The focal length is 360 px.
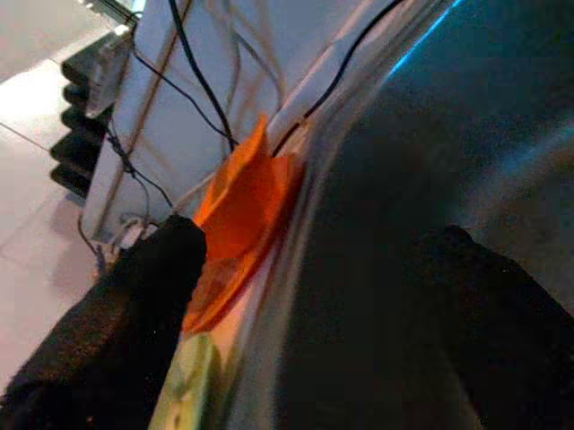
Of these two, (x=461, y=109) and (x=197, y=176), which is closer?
(x=461, y=109)

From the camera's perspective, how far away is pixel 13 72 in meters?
0.913

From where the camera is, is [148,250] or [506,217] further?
[506,217]

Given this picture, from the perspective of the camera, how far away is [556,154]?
303 millimetres

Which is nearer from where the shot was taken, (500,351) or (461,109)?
(500,351)

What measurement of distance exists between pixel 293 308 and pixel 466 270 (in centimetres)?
16.7

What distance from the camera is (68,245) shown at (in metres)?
0.800

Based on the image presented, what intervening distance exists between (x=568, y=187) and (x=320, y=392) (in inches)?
10.36

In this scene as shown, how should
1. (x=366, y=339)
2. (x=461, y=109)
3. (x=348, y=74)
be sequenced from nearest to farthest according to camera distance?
(x=366, y=339), (x=461, y=109), (x=348, y=74)

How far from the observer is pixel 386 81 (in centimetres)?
31.4

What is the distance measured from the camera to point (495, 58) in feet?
0.920

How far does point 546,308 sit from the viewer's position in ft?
0.230

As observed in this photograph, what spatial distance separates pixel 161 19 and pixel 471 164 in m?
0.367

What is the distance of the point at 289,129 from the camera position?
0.471 metres

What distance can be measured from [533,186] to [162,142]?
1.577 feet

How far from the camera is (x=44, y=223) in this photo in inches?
31.29

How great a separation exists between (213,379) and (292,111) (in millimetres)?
335

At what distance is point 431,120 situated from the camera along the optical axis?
0.319 meters

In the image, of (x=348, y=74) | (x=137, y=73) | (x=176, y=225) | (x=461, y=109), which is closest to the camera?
(x=176, y=225)

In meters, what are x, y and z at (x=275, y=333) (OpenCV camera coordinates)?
(-0.007, 0.076, 0.224)

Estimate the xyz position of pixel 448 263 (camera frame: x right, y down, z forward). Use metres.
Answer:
(0.039, 0.013, 0.086)

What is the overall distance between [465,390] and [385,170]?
0.877 ft

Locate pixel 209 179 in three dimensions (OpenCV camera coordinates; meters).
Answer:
(-0.126, -0.051, 0.584)
